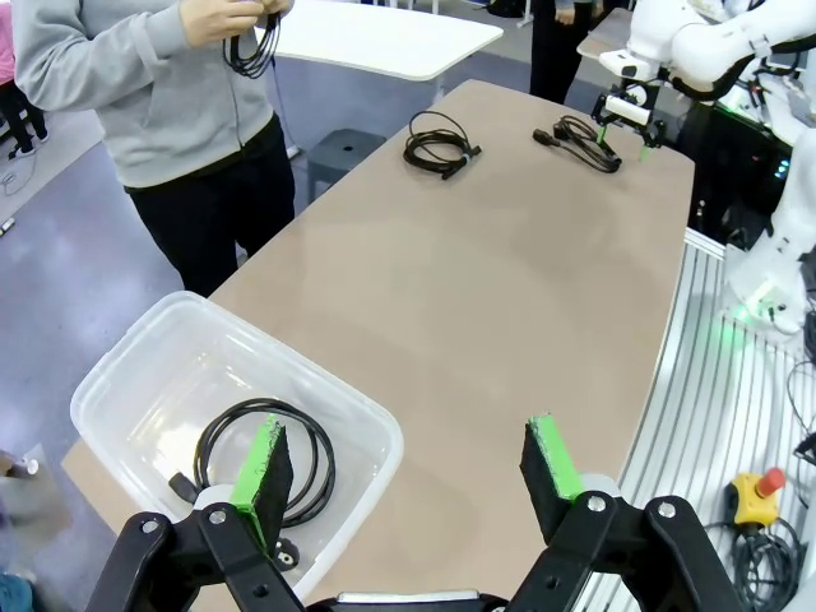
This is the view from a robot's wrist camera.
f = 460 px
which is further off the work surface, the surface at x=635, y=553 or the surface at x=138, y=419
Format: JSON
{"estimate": "surface at x=635, y=553"}

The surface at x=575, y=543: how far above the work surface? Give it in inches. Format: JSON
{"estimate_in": 16.0}

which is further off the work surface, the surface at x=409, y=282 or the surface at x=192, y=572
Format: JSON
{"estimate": "surface at x=192, y=572"}

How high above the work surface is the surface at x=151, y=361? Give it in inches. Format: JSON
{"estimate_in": 2.7}

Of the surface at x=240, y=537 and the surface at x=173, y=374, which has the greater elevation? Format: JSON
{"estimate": "surface at x=240, y=537"}

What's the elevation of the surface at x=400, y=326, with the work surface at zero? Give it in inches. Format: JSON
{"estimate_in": 0.0}

